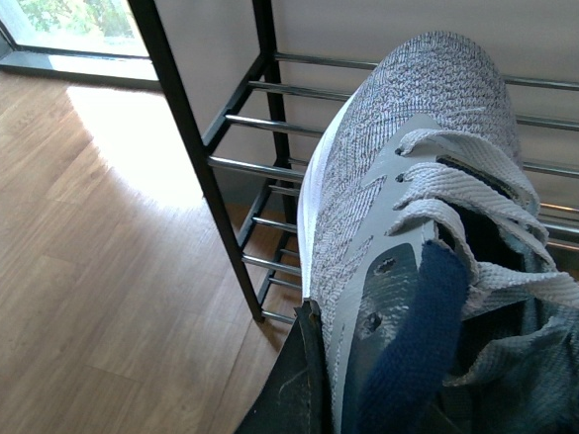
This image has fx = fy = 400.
nearest pick (point (107,284), point (95,180)): point (107,284)
depth reading for point (44,173) (m): 0.973
point (132,230) depth estimate (m): 0.824
